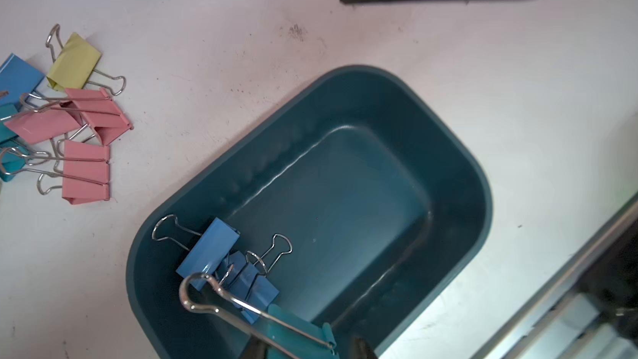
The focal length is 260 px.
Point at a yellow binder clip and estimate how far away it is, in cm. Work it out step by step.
Pixel: (73, 67)
Endpoints: (61, 91), (95, 49)
Span in the image = sqrt((95 - 61)^2 + (91 - 49)^2) = 54 px
Actual span: about 5.2 cm
Distance from the camera = focal length * actual span / span in the image = 260 * 5.2 / 54 = 25.0 cm
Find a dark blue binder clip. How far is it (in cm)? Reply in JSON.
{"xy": [16, 77], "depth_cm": 25.1}
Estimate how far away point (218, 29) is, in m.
0.277
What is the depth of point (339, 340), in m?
0.203
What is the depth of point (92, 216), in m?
0.241
